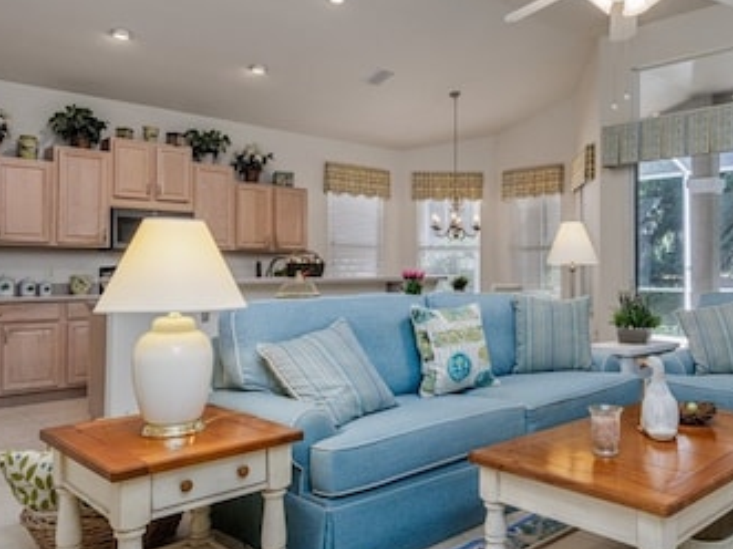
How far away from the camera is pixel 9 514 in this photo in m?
3.32

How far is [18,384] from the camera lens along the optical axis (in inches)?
233

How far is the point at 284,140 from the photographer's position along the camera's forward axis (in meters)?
7.88

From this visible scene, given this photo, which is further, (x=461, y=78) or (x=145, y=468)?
(x=461, y=78)

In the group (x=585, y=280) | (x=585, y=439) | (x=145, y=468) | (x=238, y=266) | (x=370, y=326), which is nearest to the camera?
(x=145, y=468)

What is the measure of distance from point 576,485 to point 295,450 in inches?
41.3

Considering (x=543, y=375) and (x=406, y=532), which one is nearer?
(x=406, y=532)

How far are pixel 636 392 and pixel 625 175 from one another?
2.97m

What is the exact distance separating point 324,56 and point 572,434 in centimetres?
477

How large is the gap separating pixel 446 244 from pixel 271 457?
6.63 metres

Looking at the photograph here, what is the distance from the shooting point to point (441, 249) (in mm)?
8635

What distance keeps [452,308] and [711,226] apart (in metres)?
3.14

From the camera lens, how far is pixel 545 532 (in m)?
2.61

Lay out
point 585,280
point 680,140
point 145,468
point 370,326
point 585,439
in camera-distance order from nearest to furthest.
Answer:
point 145,468, point 585,439, point 370,326, point 680,140, point 585,280

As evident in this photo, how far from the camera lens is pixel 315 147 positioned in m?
8.10

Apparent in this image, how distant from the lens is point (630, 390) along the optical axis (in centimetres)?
342

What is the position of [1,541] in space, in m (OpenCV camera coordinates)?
(-1.42, 1.07, 2.99)

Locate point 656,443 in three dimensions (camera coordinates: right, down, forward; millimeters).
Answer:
(1040, 612, 2198)

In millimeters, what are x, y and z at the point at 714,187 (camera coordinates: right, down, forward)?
(2965, -750, 5125)

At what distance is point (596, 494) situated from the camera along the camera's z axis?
5.85ft

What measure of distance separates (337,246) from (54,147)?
3130 millimetres

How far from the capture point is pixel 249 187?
287 inches

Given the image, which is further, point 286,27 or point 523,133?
point 523,133
